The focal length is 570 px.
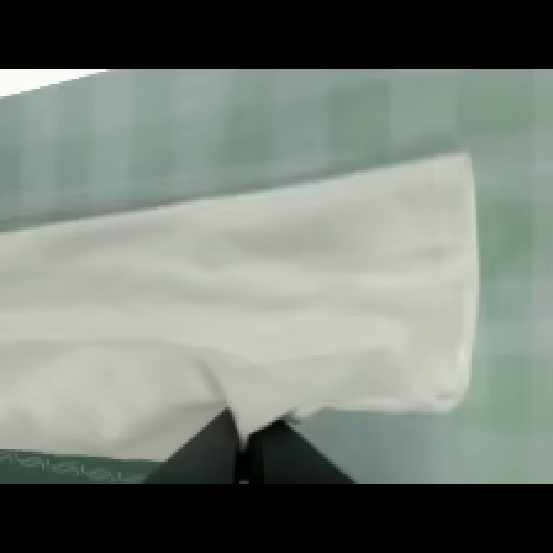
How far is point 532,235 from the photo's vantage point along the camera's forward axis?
0.992ft

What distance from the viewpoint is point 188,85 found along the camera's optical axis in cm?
40.3

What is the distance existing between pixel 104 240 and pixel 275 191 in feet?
0.44

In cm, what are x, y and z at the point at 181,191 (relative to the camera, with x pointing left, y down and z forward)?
(4.2, -8.3, 40.2)

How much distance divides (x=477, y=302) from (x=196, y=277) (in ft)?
0.57

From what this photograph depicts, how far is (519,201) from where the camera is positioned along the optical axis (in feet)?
1.00

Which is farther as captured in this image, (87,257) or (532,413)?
(87,257)

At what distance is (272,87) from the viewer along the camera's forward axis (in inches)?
14.68

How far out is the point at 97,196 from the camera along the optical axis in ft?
1.43

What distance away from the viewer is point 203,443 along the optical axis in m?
0.16

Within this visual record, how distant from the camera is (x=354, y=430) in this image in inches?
13.31

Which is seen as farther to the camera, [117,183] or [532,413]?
[117,183]

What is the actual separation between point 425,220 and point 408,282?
0.122 feet

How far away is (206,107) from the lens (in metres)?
0.40

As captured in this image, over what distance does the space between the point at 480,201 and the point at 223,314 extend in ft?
0.55

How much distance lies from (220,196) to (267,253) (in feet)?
0.19

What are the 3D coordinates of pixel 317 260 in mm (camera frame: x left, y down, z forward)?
(-48, -29, 349)

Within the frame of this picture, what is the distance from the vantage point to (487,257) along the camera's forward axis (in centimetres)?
31.1

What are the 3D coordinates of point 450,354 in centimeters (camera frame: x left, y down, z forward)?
(-11.7, 2.6, 31.6)

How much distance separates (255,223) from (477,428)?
0.589 feet
